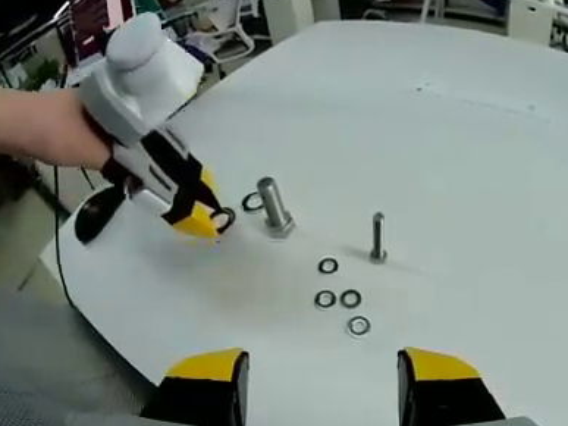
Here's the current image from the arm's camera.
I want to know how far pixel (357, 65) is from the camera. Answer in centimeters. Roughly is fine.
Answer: The depth is 64 centimeters.
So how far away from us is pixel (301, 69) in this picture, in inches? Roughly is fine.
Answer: 27 inches from the camera.
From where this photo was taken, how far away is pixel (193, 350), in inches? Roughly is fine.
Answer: 10 inches or so.
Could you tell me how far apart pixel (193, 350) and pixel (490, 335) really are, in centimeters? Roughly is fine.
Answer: 27 centimeters or so.
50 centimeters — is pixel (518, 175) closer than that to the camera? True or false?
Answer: True.
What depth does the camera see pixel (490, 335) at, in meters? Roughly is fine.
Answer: Close to 0.20 meters.
